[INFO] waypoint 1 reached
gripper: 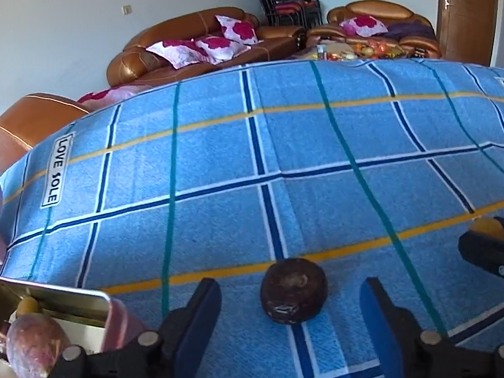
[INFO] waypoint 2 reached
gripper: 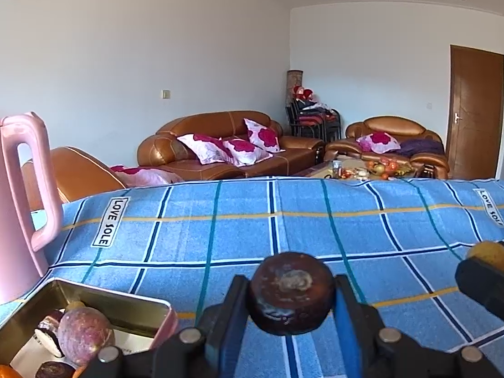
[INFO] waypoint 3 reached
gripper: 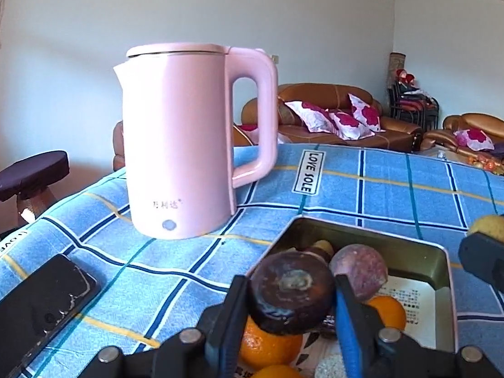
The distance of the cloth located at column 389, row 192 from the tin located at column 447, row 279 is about twenty centimetres.
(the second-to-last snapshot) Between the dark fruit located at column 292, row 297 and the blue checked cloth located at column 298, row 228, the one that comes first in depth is the dark fruit.
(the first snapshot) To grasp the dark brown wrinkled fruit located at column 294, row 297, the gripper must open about four centimetres.
